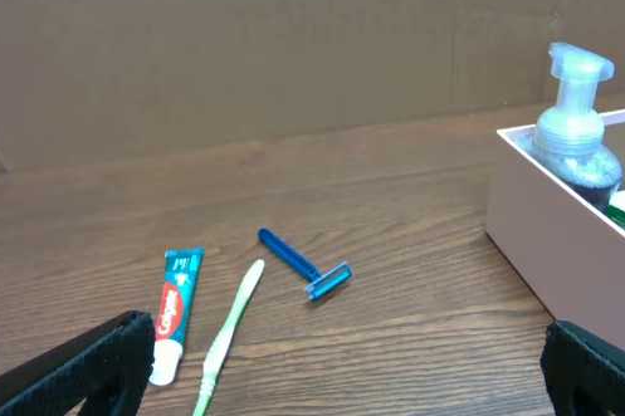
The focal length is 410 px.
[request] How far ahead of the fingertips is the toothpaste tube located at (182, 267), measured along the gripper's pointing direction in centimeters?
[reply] 22.0
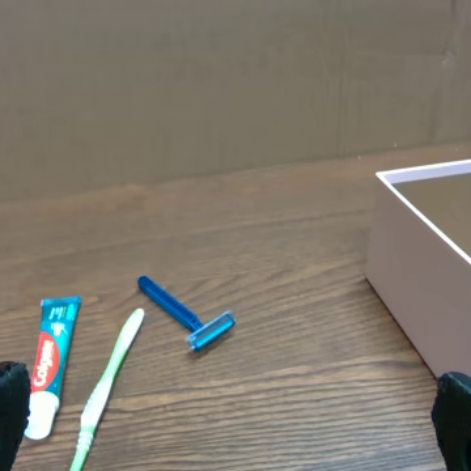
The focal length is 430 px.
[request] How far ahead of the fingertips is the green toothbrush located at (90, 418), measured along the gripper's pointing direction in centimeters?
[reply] 12.8
